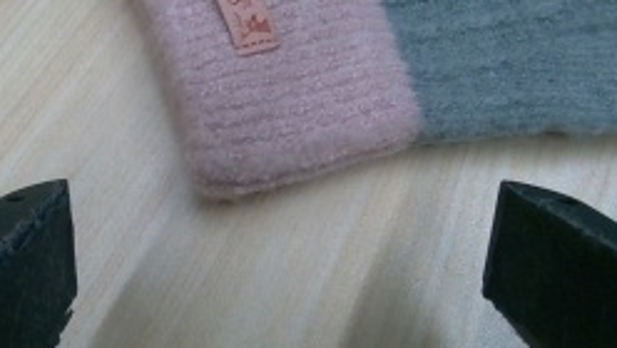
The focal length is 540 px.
(1) Distance of the spot at pixel <41, 120> from the lens? Roughly is fine. Say it as you would aloud.
Solution: one hundred twenty-seven millimetres
(2) How far off is the spot at pixel <48, 118> from the spot at pixel <41, 120>? Roughly is fine. Say it as you would aloud.
Solution: two millimetres
(3) i need the depth for the spot at pixel <337, 185>
Roughly is fine. Say it as you would aloud.
Solution: one hundred thirty millimetres
(4) is the spot at pixel <600, 110> further away than 310 millimetres from cam
(yes/no)
Solution: no
